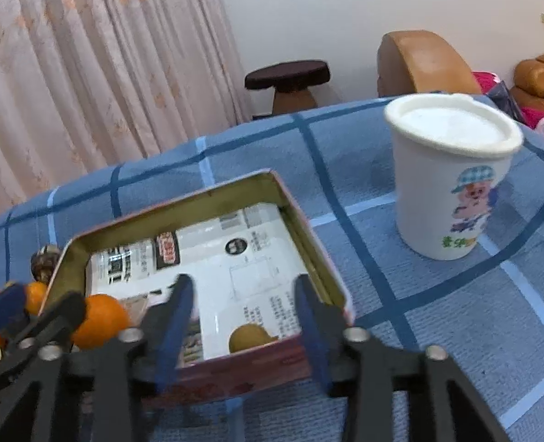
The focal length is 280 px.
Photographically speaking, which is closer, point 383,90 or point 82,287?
point 82,287

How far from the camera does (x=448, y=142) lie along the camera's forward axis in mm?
120

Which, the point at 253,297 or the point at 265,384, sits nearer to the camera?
the point at 265,384

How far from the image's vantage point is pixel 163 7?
1.341 meters

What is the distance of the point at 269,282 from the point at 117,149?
4.372 ft

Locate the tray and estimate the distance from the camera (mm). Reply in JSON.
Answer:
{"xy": [309, 233], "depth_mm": 161}

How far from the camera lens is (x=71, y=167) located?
3.264 feet

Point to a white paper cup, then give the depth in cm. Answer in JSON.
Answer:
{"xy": [449, 183], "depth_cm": 13.5}

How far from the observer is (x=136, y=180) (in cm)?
26.5

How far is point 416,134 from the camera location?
13.2cm

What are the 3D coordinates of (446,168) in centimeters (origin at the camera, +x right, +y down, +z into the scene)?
(9.6, -2.7, 13.0)

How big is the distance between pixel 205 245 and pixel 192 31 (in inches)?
78.43

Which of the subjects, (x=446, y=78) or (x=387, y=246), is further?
(x=446, y=78)

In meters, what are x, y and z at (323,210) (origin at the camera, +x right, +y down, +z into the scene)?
(0.045, -0.009, 0.243)

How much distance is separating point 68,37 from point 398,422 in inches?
59.94

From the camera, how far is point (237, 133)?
0.274 m

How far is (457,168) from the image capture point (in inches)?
4.95

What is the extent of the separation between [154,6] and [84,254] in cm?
178.9

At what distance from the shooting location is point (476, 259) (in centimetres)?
16.9

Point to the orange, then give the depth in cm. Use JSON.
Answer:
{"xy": [101, 321], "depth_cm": 14.7}
